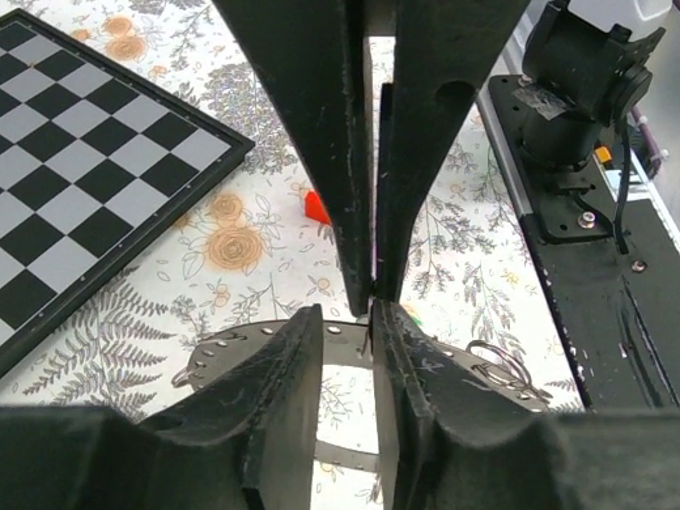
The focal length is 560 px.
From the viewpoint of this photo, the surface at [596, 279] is 17.2 inches away.
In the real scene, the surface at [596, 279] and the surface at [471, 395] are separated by 15.6 inches, point to point.
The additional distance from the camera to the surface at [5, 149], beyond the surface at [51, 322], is 3.2 inches.
